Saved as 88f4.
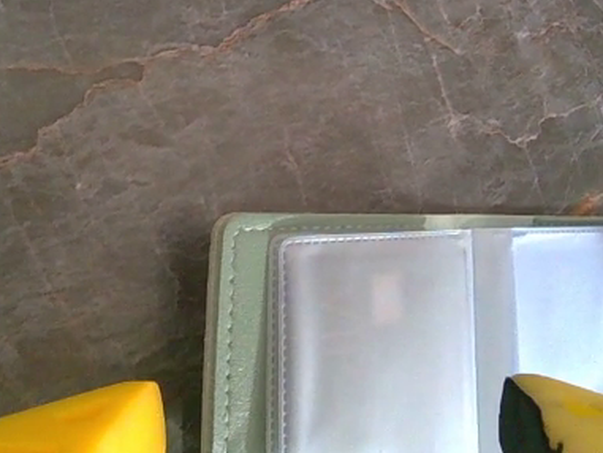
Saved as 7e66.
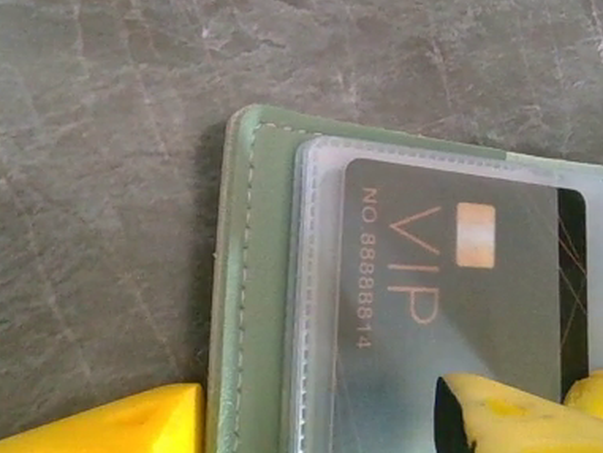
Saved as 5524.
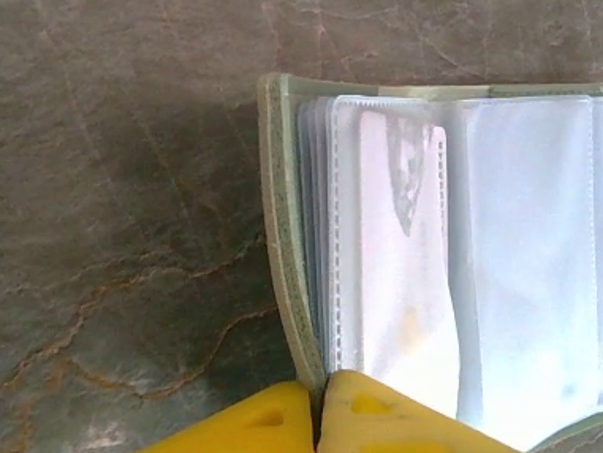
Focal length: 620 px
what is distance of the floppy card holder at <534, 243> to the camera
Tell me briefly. Roughly 165mm from the viewpoint.
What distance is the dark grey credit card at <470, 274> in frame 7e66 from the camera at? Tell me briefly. Estimated at 107mm.
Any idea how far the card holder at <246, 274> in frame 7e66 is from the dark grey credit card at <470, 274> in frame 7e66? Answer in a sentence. It's about 39mm.
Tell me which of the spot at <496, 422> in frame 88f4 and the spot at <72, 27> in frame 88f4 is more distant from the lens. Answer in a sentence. The spot at <496, 422> in frame 88f4 is the farther one.
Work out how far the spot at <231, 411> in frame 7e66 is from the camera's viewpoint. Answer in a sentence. It's about 93mm away.
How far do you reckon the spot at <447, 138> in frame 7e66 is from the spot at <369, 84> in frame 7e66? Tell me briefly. approx 20mm
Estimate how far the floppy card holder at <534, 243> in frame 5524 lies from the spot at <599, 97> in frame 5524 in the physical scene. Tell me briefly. 51mm
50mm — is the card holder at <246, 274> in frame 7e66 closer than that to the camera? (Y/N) N.
